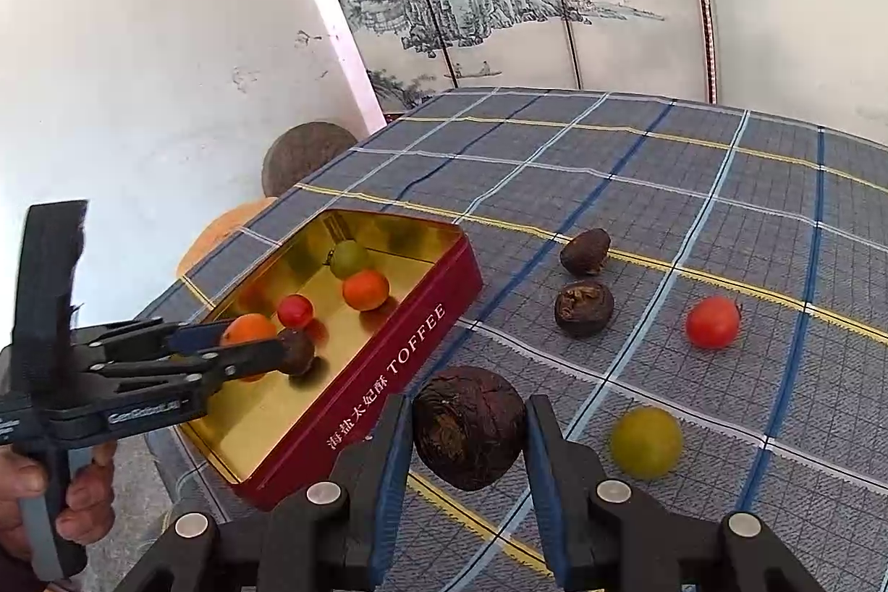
### If objects in the photo were listed from top to bottom, which of the red tomato seen at 715,320 or the dark brown fruit seen at 470,428 would come later?
a: the dark brown fruit
b: the red tomato
a

### Spin the picture half a turn in its own plane. Which side of the red tomato seen at 715,320 is the dark brown fruit seen at 470,428 on then, left or right?
a: left
b: right
b

### Sweeping a vertical line from the image's left edge toward its right, would it reach the dark brown fruit seen at 470,428 before the green fruit seen at 647,437?
a: no
b: yes
b

### In top-left-origin pixel coordinates, would checking whether the y of the red tomato seen at 715,320 exceeds the y of the green fruit seen at 647,437 return true?
a: no
b: yes
a

### Which way should the wrist camera pan, left or right, to push the green fruit seen at 647,437 out of the image soonest?
a: right
b: left
b

